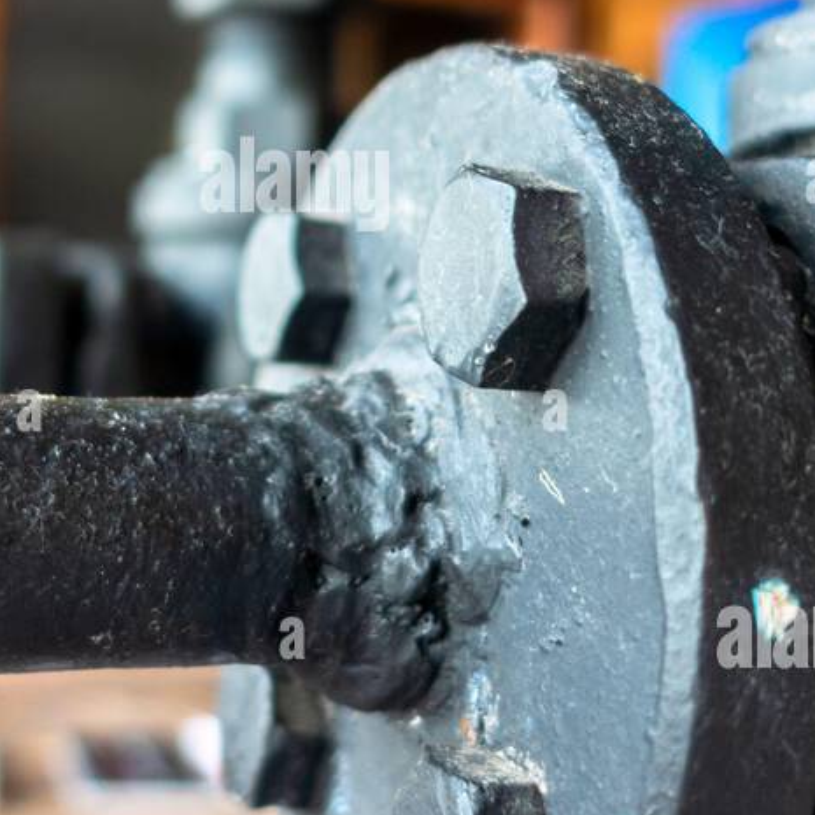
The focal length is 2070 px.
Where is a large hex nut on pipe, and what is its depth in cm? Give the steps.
Pixel: (502, 277)
Opposite edges: (500, 386), (505, 170)
Apparent size = √((505 − 500)² + (386 − 170)²) = 216 px
Actual size ≈ 2.4 cm
Distance = focal length × actual size / apparent size = 2070 × 2.4 / 216 = 23.0 cm
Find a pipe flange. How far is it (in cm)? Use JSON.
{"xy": [584, 533], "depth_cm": 22.7}
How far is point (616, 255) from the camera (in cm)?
22.5
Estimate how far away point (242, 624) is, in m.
0.249
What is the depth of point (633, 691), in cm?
21.8
